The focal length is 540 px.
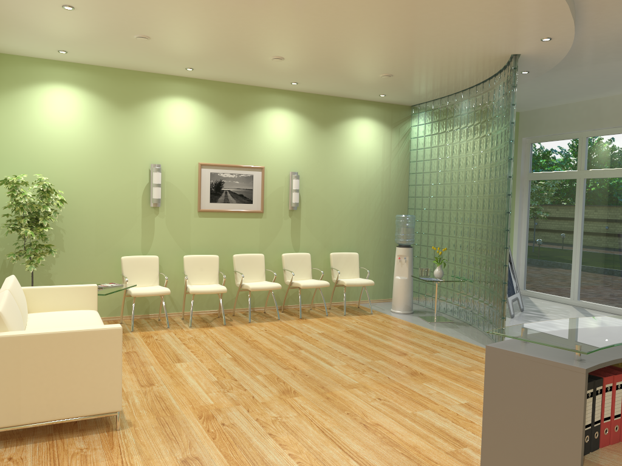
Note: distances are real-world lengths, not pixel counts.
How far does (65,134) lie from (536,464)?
6.59 metres

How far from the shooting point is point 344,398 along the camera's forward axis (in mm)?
4558

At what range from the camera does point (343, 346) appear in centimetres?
622

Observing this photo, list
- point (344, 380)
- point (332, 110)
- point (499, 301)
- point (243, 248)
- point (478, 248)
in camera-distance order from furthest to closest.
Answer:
point (332, 110) → point (243, 248) → point (478, 248) → point (499, 301) → point (344, 380)

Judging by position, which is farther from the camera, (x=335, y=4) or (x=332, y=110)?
(x=332, y=110)

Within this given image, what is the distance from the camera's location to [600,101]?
28.9ft

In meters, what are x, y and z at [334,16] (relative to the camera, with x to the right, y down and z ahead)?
(0.21, -1.98, 4.91)

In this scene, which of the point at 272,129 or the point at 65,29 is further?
the point at 272,129

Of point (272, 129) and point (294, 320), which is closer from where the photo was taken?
point (294, 320)

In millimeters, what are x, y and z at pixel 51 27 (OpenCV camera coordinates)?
(-2631, -2083, 5457)

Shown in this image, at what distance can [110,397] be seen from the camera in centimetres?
376

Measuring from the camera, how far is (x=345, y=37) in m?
5.53

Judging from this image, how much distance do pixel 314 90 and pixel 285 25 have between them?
2.92 metres

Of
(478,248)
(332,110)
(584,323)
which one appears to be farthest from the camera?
(332,110)

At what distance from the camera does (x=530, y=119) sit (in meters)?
10.1

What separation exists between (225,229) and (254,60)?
2.50m

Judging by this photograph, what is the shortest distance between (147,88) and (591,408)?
21.9 ft

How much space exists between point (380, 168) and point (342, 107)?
121cm

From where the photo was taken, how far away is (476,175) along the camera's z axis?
7.44 metres

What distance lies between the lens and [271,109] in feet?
26.4

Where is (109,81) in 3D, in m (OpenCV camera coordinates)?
(-2.64, -1.98, 7.04)

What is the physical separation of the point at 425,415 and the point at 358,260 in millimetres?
4482

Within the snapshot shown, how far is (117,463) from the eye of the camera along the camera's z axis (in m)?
3.33
